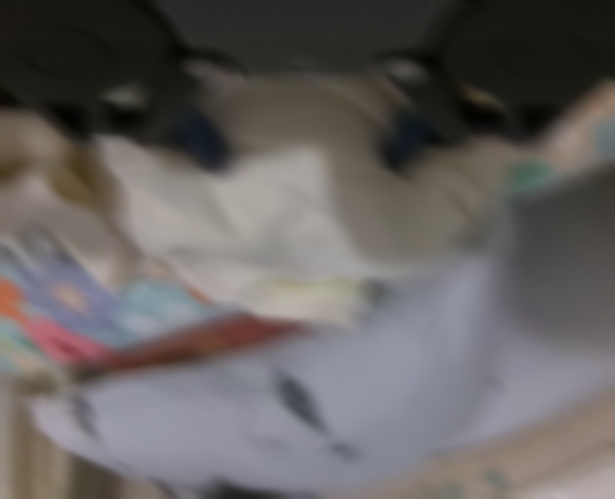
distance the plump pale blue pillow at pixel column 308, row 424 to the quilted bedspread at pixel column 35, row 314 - 0.37 m
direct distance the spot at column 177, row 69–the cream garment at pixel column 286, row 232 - 0.09 m
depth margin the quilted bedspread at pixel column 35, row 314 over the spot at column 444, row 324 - 0.10 m
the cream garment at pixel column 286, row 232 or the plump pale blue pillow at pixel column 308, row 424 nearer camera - the cream garment
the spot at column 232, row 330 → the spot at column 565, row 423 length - 0.51 m
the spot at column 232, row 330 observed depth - 0.37 m
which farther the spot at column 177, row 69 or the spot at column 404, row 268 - the spot at column 404, row 268
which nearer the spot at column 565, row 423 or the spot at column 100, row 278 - the spot at column 100, row 278
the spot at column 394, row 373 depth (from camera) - 0.25 m
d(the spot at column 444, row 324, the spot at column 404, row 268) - 0.11 m
